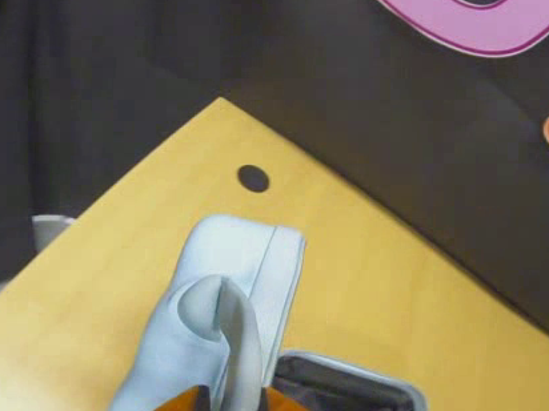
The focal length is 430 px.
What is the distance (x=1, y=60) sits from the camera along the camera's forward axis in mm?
589

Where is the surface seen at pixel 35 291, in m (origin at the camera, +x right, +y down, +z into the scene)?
(-0.246, 0.100, 0.382)

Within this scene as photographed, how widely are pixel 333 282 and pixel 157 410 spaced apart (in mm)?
493

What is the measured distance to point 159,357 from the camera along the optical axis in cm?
17.9

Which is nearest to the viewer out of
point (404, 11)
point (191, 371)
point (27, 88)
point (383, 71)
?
point (191, 371)

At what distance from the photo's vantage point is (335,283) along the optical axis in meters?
0.59

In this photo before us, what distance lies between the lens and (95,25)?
63.4 cm

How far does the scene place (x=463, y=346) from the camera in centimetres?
62.9

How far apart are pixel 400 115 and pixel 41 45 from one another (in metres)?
0.63

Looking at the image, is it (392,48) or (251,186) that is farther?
(251,186)

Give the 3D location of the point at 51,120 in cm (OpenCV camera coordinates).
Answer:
(-47.1, -21.3, 80.5)

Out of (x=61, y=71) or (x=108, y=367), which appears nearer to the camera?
(x=108, y=367)

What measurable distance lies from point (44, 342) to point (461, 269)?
708 mm

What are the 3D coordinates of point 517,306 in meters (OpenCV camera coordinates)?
(0.505, 0.227, 0.755)

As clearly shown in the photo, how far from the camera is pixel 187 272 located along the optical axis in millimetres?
205

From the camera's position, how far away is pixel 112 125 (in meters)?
0.83

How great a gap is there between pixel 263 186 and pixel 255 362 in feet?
1.71

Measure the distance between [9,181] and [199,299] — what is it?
2.829ft

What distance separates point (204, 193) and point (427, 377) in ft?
1.47

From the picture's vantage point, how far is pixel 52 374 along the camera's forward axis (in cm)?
33.8

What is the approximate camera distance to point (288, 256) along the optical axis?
8.40 inches

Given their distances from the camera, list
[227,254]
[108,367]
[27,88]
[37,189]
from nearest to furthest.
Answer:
[227,254] < [108,367] < [27,88] < [37,189]

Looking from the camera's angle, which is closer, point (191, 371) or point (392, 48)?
point (191, 371)
